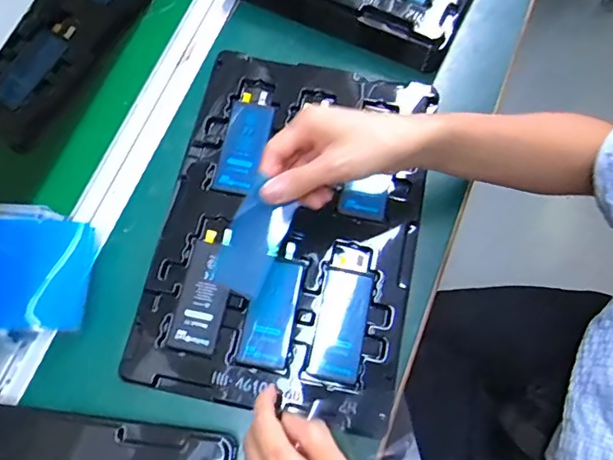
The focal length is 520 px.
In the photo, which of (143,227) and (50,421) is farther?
(143,227)

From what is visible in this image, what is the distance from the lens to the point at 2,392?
0.452 m

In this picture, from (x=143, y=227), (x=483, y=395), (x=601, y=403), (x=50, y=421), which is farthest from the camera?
(x=483, y=395)

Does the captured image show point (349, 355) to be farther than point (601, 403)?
Yes

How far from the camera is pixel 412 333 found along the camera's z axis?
0.458 meters

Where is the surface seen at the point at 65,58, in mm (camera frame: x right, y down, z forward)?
(-254, -180, 544)

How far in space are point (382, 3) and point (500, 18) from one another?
0.142 metres

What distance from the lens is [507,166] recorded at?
43.6 cm

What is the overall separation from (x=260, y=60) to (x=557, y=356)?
45.6 cm

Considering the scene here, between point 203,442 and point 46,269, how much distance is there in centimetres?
19.5

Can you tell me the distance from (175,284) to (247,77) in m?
0.223

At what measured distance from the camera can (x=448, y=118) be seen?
1.301 feet

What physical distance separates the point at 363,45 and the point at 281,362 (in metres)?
0.330

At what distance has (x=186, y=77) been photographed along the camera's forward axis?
0.522m

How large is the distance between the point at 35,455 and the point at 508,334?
1.617 ft

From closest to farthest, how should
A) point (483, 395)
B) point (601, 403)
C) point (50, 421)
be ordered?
point (601, 403) < point (50, 421) < point (483, 395)

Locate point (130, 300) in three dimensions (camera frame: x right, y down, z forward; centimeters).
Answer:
(-16.3, 6.5, 47.9)

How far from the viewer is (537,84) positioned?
1.442 meters

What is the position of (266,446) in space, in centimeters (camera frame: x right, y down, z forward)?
(-2.5, 13.8, 32.9)

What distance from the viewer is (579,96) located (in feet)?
4.812

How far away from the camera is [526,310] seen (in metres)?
0.620

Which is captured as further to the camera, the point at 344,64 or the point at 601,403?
the point at 344,64

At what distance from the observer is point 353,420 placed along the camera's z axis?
423 millimetres
